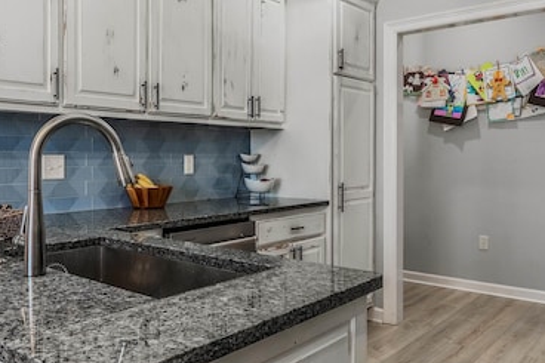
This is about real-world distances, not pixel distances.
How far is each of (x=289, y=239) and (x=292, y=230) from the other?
0.06 meters

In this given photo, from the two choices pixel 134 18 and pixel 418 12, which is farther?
pixel 418 12

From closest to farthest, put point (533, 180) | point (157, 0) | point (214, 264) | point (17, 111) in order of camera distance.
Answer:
point (214, 264), point (17, 111), point (157, 0), point (533, 180)

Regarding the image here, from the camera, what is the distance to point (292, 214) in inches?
120

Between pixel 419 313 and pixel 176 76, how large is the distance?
2.58 m

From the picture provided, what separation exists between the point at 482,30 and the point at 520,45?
0.32 m

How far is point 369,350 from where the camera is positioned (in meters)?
3.14

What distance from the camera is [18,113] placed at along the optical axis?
2.22 meters

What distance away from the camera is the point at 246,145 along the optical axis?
12.0 feet

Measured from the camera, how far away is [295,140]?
11.4 ft

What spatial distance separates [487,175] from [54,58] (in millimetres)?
3798

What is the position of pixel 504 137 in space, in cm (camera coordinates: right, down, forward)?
(192, -38, 456)

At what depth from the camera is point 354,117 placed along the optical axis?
3.53m

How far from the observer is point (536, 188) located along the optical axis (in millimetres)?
4445

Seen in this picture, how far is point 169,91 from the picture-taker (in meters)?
2.59

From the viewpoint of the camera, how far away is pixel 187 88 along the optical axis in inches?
106

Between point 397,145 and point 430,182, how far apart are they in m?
1.36

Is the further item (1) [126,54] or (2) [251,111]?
(2) [251,111]

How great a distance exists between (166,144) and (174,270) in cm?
169

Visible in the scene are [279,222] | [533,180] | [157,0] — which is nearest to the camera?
[157,0]

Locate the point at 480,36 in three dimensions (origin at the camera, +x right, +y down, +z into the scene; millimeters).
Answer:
(1744, -1237, 4580)

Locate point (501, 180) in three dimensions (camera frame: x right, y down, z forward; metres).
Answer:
(1.90, -0.02, 4.58)

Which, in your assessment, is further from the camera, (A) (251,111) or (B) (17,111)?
(A) (251,111)
